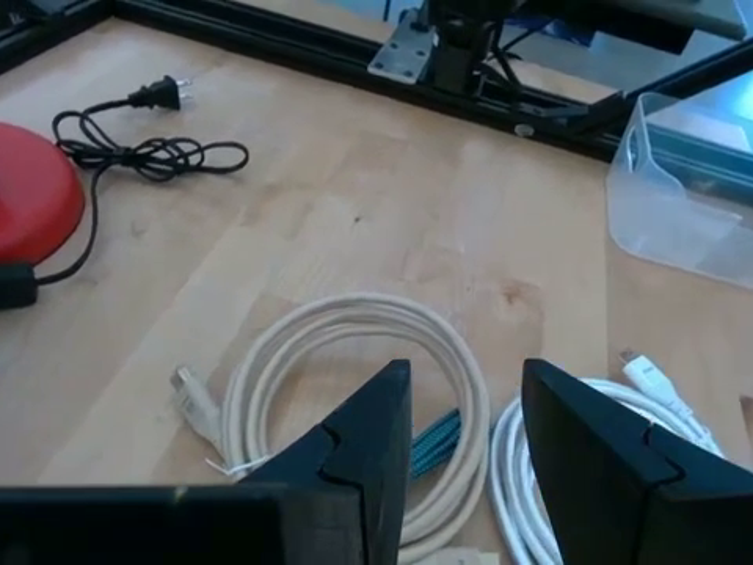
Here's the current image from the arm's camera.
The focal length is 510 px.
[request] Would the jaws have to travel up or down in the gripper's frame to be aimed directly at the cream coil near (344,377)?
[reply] down
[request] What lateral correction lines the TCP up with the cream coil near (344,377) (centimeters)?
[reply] 5.4 cm to the left
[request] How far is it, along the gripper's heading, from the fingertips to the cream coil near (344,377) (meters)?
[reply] ~0.168 m
